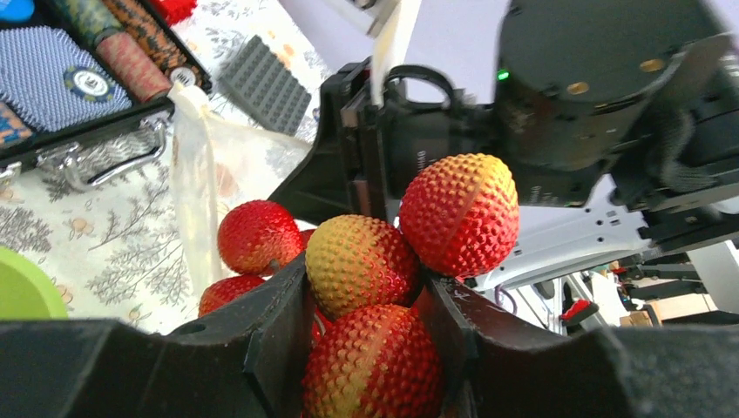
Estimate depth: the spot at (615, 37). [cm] About 11.6 centimetres
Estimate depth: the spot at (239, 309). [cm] About 8.6 centimetres
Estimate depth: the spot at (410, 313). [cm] About 9.8 centimetres
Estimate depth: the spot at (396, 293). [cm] About 10.8 centimetres
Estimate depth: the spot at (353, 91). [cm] About 19.1 centimetres
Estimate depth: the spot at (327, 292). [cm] About 10.9 centimetres
